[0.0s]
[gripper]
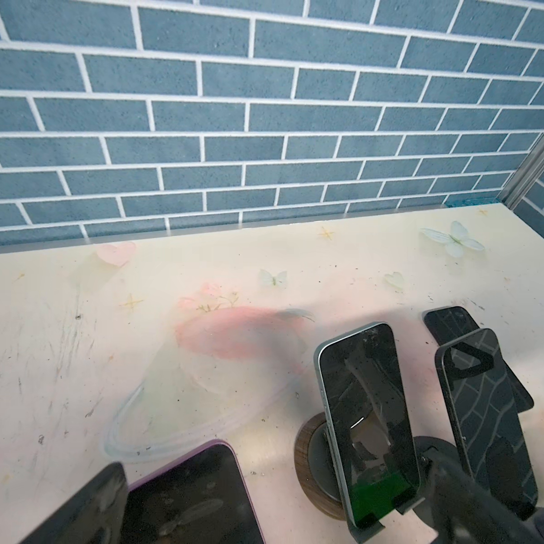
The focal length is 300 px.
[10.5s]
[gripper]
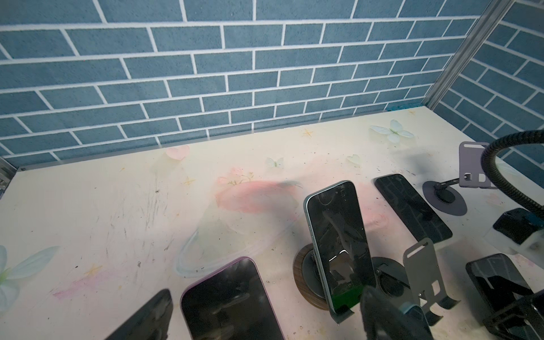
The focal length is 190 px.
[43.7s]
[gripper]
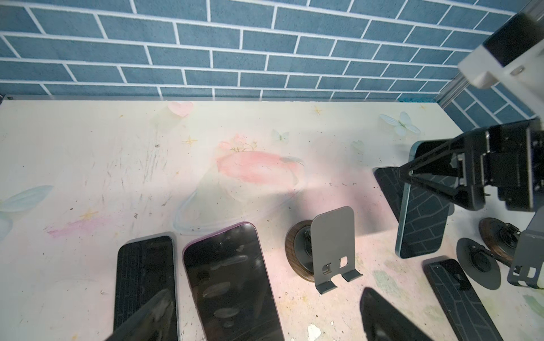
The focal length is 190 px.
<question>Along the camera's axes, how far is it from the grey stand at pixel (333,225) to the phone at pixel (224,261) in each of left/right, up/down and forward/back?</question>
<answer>Left by 12.7 centimetres; down by 1.8 centimetres; back by 7.0 centimetres.</answer>
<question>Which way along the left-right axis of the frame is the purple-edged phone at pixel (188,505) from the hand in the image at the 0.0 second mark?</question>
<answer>Left.</answer>
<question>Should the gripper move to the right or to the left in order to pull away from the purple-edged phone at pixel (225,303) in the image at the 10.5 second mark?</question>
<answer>Right.</answer>
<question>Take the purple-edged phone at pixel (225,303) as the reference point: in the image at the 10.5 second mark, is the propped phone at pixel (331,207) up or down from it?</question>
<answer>Up.</answer>
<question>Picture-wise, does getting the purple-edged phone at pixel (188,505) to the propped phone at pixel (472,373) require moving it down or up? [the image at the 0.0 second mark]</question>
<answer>Up.</answer>
